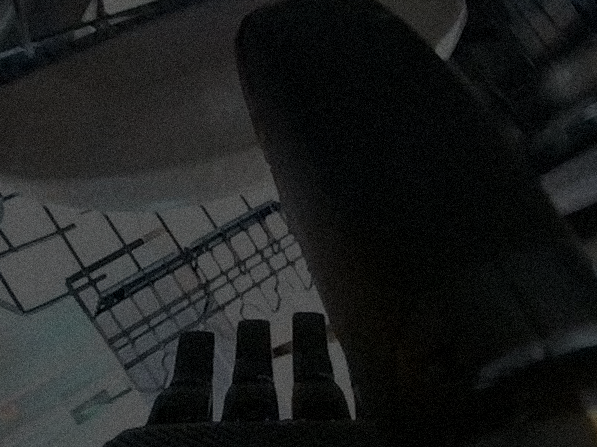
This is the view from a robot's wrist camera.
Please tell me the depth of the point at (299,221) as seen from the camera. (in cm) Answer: 7.8 centimeters
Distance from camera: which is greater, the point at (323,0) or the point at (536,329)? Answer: The point at (323,0)
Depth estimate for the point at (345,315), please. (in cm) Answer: 6.4 centimeters
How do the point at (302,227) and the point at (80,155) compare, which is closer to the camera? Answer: The point at (302,227)
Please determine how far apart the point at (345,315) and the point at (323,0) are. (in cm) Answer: 7.5 centimeters
